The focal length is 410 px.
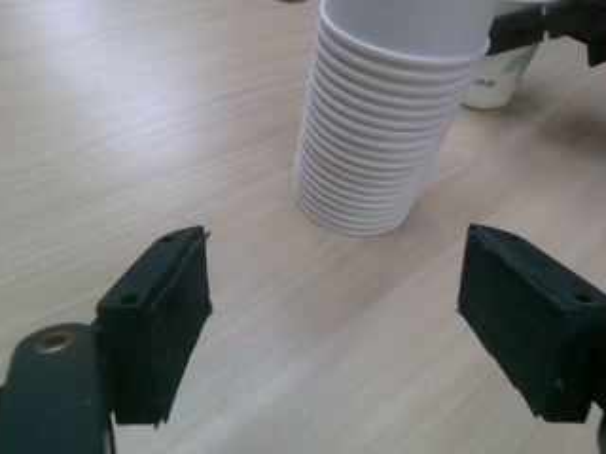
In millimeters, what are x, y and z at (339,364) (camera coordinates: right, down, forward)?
(16, 59, 178)

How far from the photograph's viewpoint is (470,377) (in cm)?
18.3

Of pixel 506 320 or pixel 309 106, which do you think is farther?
pixel 309 106

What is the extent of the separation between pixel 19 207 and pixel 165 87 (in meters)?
0.13

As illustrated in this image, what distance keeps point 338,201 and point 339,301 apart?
0.05 meters

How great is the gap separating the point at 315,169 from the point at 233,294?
0.07 meters

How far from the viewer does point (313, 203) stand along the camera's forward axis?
0.731 feet

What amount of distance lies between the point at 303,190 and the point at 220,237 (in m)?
0.05

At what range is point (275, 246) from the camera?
0.705 feet

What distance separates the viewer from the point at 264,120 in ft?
0.94

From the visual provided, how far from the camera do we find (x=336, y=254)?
21.8cm

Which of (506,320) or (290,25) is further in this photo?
(290,25)

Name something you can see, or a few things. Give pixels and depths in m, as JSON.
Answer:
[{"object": "single white paper cup", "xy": [499, 80], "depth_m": 0.313}]

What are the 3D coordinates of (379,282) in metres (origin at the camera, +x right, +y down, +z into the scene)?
(0.039, 0.028, 0.210)

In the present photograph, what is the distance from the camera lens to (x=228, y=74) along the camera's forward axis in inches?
12.57

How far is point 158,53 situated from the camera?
32.6cm

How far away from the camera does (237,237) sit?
21.6 cm

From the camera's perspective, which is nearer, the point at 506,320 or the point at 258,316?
the point at 506,320
